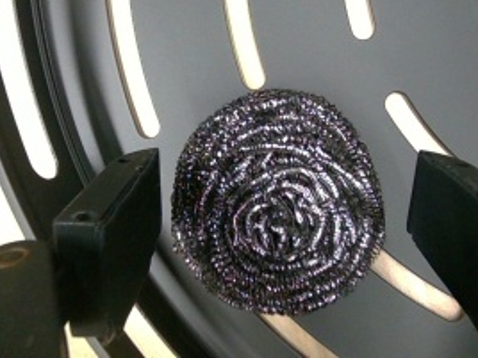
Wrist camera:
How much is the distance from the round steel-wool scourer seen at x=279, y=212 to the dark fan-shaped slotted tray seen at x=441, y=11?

Close to 9.1 centimetres.

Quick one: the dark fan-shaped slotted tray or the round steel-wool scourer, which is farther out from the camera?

It's the dark fan-shaped slotted tray.

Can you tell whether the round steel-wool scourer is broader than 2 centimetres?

Yes.

